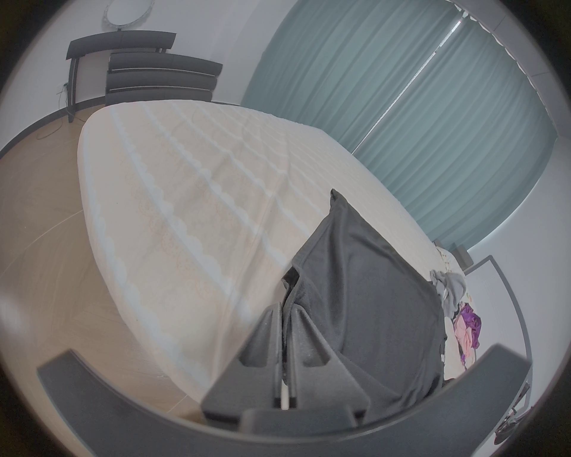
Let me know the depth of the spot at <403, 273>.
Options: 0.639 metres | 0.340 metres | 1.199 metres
0.340 metres
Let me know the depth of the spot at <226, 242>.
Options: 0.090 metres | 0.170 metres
0.170 metres
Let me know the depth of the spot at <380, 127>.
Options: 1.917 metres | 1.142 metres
1.142 metres
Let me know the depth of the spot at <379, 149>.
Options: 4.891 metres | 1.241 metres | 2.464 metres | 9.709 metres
1.241 metres
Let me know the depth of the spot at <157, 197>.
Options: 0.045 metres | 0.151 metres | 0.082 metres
0.151 metres
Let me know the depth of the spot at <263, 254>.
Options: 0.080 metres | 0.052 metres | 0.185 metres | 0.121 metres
0.185 metres
